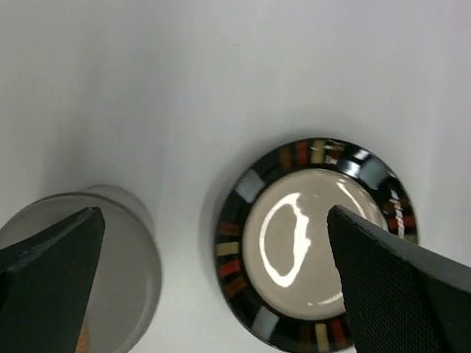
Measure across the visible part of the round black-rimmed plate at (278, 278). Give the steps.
True size ≈ 21.9 cm
Edge pixels: (250, 331), (366, 150)
Apparent size = √((366 - 250)² + (331 - 150)²) = 215 px
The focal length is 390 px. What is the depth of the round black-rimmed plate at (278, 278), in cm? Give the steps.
Distance from the camera = focal length · true size / apparent size = 390 · 21.9 / 215 = 39.7 cm
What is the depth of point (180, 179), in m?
0.399
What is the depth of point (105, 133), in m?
0.387
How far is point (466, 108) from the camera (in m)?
0.451
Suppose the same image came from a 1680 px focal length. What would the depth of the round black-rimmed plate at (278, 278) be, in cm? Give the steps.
Distance from the camera = focal length · true size / apparent size = 1680 · 21.9 / 215 = 171.1 cm
